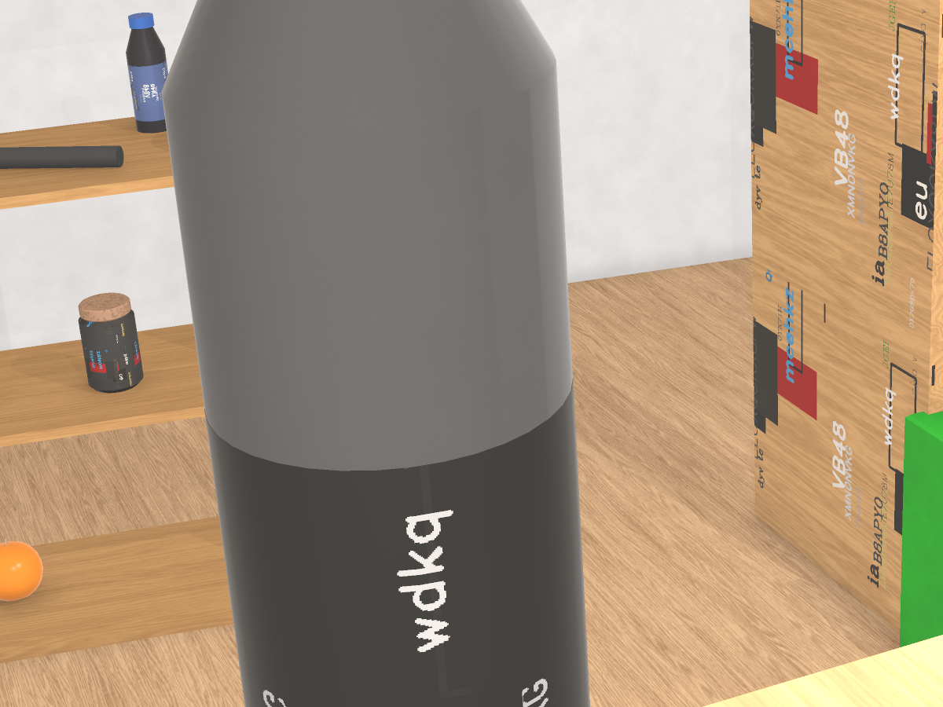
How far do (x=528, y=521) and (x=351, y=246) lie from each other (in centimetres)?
8.2

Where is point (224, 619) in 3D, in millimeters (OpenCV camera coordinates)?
(-310, 334, 2393)

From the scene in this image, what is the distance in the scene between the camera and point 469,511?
425mm

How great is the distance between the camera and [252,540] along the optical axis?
0.439 meters

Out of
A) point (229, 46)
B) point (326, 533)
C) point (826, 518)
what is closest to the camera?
point (229, 46)

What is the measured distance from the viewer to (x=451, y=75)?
391mm

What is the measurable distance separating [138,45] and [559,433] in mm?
1939

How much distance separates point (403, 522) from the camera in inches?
16.58

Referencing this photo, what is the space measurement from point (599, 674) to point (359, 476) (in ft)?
6.101

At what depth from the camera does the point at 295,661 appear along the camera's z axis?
0.444 metres

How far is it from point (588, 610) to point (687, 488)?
348mm

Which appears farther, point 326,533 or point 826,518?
point 826,518

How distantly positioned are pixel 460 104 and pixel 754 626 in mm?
1985

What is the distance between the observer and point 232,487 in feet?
1.440

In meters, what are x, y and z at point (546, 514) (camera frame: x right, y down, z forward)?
(0.017, 0.037, 0.441)

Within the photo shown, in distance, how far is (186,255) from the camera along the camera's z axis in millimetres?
427

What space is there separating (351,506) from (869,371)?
6.066 ft

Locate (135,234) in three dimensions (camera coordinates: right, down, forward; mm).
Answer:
(-563, -200, 3198)

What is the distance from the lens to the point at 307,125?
387mm

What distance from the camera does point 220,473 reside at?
44.4 cm

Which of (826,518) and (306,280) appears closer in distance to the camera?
(306,280)

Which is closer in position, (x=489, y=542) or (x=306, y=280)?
(x=306, y=280)

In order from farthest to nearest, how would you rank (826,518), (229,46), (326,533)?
1. (826,518)
2. (326,533)
3. (229,46)
